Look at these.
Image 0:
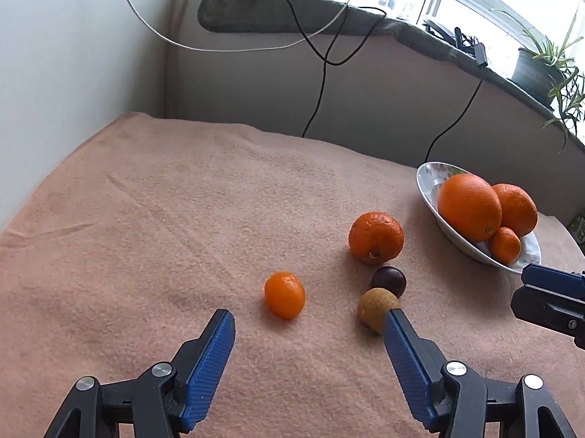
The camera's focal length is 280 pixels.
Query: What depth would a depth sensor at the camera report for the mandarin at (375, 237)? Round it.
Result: around 19 cm
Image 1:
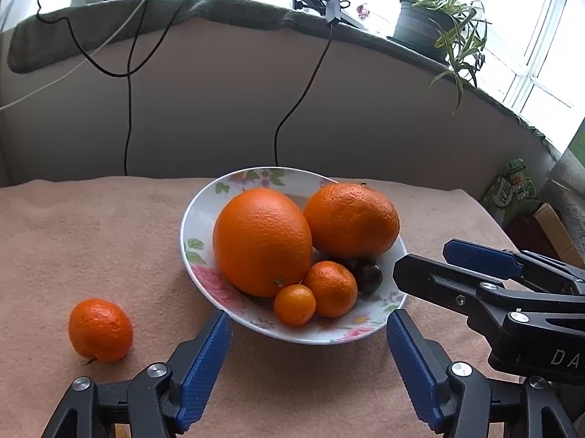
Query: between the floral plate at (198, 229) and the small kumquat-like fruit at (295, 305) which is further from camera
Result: the floral plate
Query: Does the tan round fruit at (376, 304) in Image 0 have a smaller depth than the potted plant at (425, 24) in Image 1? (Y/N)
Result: Y
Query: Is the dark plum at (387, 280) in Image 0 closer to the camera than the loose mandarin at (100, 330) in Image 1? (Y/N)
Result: N
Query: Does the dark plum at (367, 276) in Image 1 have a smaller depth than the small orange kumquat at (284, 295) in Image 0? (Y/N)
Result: N
